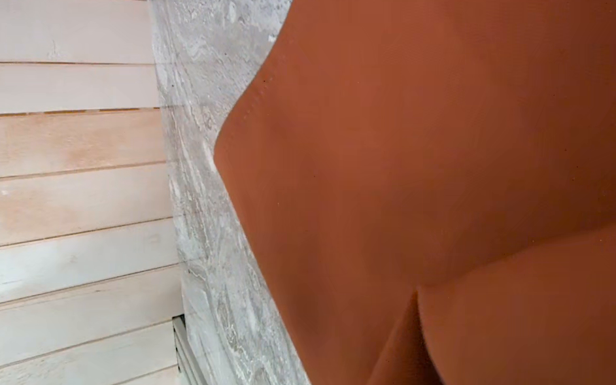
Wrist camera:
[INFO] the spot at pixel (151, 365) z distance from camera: 631mm
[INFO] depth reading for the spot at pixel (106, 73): 522mm
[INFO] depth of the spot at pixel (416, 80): 106mm
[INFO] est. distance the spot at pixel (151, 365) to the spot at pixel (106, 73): 362mm
